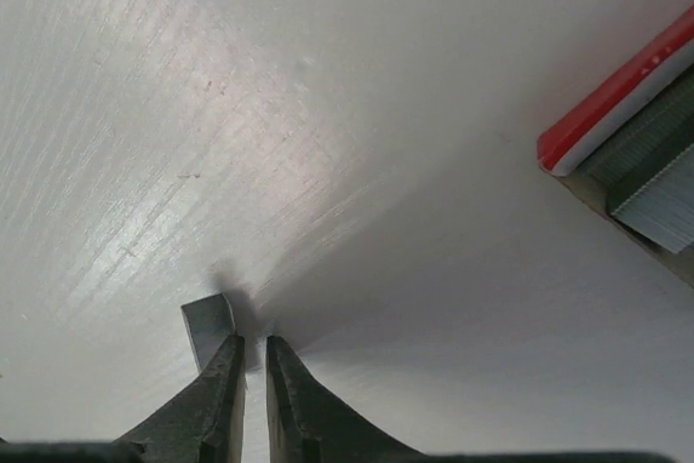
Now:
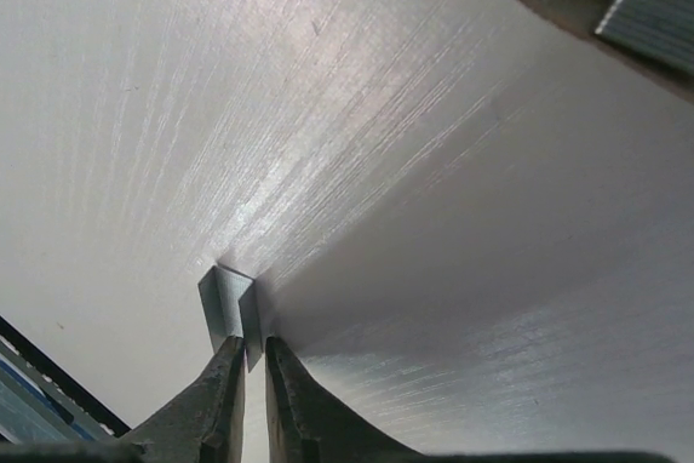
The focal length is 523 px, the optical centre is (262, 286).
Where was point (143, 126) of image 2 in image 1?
[192, 207]
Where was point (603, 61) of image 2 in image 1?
[597, 223]
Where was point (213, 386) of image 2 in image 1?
on the gripper
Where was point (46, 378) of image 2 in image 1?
out of view
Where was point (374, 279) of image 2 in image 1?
[386, 348]
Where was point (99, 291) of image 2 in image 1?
[71, 343]
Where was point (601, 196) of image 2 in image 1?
[580, 304]
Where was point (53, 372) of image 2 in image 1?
out of view
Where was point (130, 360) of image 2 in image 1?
[82, 410]
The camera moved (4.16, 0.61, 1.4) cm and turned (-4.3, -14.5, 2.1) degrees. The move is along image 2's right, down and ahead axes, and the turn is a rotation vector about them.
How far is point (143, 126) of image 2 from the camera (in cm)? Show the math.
In image 1: (192, 207)
Lens distortion: small
Corrected for the turn = (192, 207) rotated by (4.3, 14.5, -2.1) degrees = (321, 167)
Disparity in x = 321 − 143 = 178 px
Pixels from centre = 321 − 262 = 59 px
Depth = (focal length × move right − pixels from centre × move ahead) / disparity = (523 × 4.16 − 59 × 1.4) / 178 = (2175.68 − 82.6) / 178 = 2093.08 / 178 = 11.8 cm
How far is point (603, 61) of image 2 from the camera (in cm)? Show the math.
In image 1: (597, 223)
Lens distortion: small
Corrected for the turn = (597, 223) rotated by (4.3, 14.5, -2.1) degrees = (829, 144)
Disparity in x = 829 − 603 = 226 px
Pixels from centre = 829 − 262 = 567 px
Depth = (focal length × move right − pixels from centre × move ahead) / disparity = (523 × 4.16 − 567 × 1.4) / 226 = (2175.68 − 793.8) / 226 = 1381.88 / 226 = 6.1 cm
